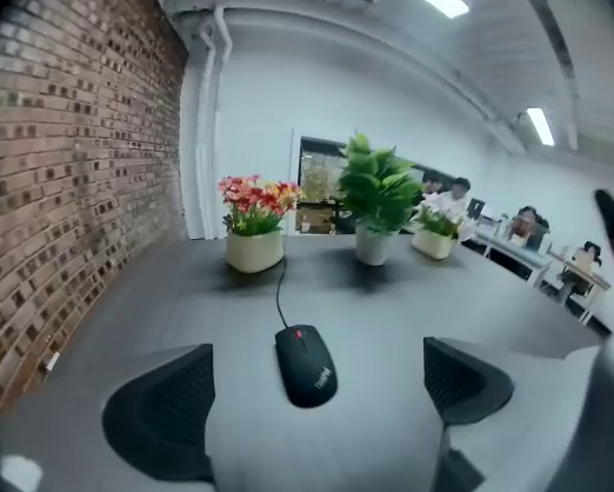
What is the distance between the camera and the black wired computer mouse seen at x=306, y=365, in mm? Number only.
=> 163
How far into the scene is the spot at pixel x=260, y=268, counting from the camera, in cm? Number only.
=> 36.7
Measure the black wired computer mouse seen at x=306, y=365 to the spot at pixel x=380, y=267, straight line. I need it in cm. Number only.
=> 34.7
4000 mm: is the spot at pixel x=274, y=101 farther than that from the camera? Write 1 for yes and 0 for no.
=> 0
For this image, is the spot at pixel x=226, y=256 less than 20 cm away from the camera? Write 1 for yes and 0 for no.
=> 0
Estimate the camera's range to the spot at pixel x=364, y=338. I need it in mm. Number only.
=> 224
